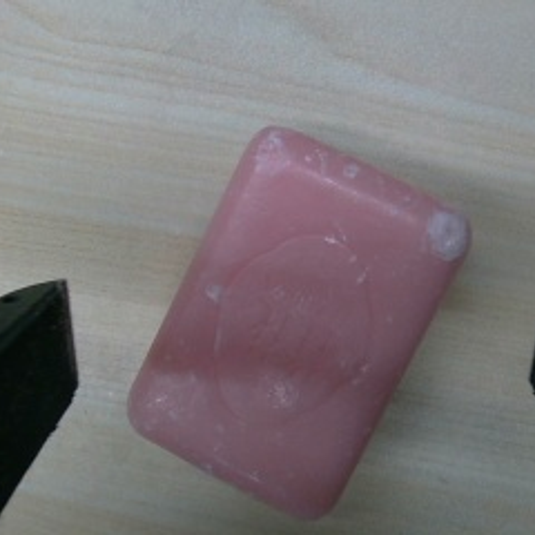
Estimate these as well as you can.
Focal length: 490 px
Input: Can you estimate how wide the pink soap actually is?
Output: about 5.0 cm
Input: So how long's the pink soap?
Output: about 7.5 cm
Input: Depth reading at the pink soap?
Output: about 10.1 cm
